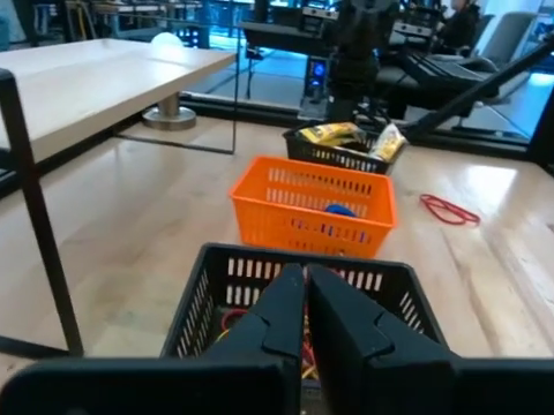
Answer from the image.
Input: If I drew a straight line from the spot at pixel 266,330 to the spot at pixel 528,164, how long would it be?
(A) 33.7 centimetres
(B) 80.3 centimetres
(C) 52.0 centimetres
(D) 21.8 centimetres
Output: B
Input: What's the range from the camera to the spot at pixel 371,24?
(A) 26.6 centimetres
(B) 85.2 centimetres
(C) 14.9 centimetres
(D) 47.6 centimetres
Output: D
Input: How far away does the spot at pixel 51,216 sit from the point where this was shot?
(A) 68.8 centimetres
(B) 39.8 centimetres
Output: B
